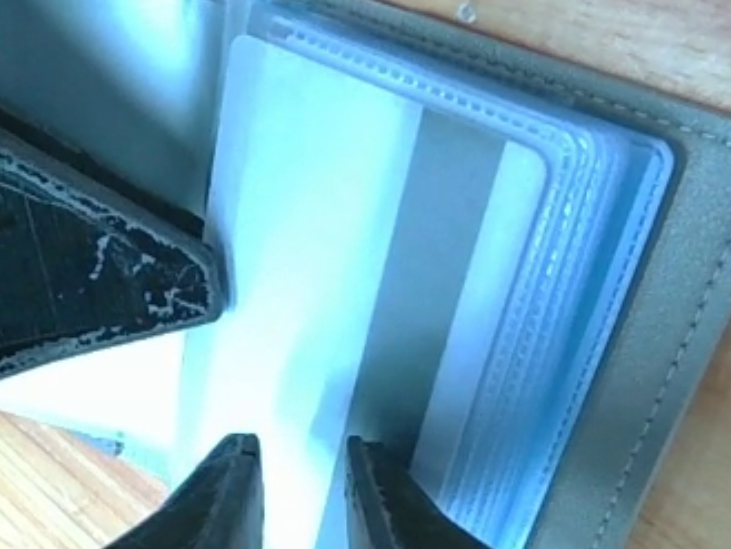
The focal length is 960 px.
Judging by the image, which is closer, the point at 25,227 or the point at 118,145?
the point at 25,227

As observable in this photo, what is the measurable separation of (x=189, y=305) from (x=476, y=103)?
5.7 centimetres

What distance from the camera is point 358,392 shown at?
0.490 ft

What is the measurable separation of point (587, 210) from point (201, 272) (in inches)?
2.43

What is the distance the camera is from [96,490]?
22.3 cm

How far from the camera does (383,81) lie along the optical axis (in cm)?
13.6

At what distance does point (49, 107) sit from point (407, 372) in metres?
0.085

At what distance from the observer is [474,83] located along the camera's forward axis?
0.132 meters

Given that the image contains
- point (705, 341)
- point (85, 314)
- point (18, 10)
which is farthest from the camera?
point (18, 10)

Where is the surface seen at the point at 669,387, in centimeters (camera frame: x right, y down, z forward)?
(4.1, 1.6, 13.2)

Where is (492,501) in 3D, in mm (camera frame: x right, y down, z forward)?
(19, 34, 143)

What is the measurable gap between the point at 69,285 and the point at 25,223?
0.039 feet

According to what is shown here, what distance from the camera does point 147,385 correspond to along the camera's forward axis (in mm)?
174

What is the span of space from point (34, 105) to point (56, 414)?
0.061m

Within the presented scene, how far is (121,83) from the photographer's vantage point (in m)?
0.165

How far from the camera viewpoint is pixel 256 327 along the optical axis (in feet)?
0.516

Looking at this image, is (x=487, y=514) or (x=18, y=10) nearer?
(x=487, y=514)

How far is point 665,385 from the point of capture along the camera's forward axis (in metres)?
0.132

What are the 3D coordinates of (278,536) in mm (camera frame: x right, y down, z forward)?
(-16, 47, 167)

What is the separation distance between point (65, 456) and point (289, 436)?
3.63 inches

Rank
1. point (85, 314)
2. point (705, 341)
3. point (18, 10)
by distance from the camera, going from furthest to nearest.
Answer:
1. point (18, 10)
2. point (85, 314)
3. point (705, 341)

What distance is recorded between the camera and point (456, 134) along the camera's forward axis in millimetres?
132

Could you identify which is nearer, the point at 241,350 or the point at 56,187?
the point at 56,187
